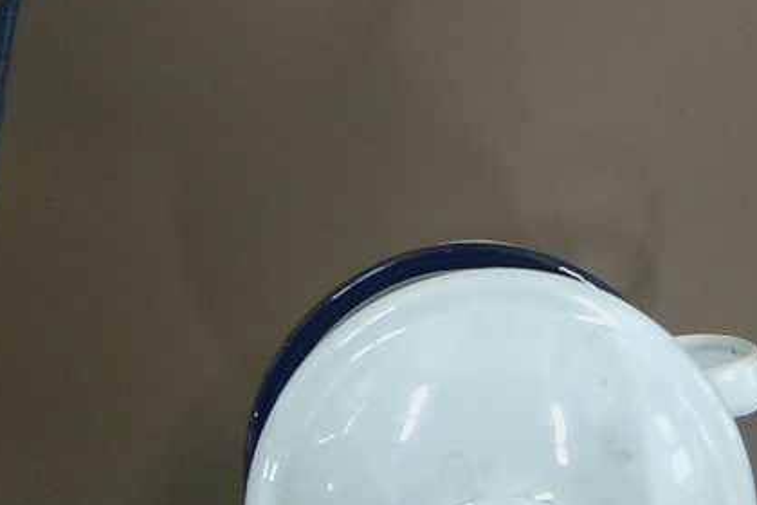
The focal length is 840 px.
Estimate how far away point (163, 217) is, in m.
0.303
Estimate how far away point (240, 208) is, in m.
0.302
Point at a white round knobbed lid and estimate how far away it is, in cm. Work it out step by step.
Position in the image: (487, 404)
Edge pixels: (264, 425), (734, 425)
Size in pixels = 734 - 264 = 470 px
Physical size ~ 9.6 cm
Depth = focal length * physical size / size in pixels = 840 * 9.6 / 470 = 17.2 cm
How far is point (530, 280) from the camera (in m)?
0.168
